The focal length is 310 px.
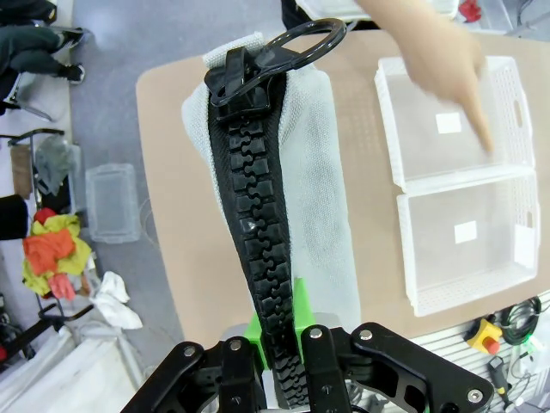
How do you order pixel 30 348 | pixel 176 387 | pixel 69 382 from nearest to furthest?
1. pixel 176 387
2. pixel 69 382
3. pixel 30 348

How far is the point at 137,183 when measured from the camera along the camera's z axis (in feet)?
4.654

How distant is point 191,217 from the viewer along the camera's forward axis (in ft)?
1.788

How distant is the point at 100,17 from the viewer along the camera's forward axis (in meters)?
1.334

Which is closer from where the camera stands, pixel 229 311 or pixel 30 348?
pixel 229 311

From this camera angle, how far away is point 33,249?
46.31 inches

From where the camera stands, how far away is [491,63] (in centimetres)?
42.8

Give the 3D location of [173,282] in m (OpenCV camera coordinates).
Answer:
(-0.198, 0.136, 0.564)

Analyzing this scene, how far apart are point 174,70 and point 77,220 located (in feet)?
3.987

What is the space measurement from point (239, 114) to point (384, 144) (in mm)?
463

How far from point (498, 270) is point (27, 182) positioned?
197.2cm

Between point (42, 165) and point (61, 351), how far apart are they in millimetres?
1062

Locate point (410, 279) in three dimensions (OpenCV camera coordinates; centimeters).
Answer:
(23.0, 11.6, 49.6)

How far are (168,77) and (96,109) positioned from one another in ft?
3.932

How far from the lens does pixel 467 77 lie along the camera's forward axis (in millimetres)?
264

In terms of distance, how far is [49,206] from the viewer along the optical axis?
130.6 centimetres

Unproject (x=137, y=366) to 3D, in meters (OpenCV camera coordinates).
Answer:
(-0.822, 0.910, 1.556)

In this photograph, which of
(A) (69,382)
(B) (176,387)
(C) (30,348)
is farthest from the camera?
(C) (30,348)

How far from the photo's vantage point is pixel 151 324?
1.528m

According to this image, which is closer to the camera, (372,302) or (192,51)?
(372,302)

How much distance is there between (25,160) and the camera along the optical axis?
50.24 inches

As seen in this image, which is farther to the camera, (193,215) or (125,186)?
(125,186)

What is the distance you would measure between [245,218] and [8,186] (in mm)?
2007
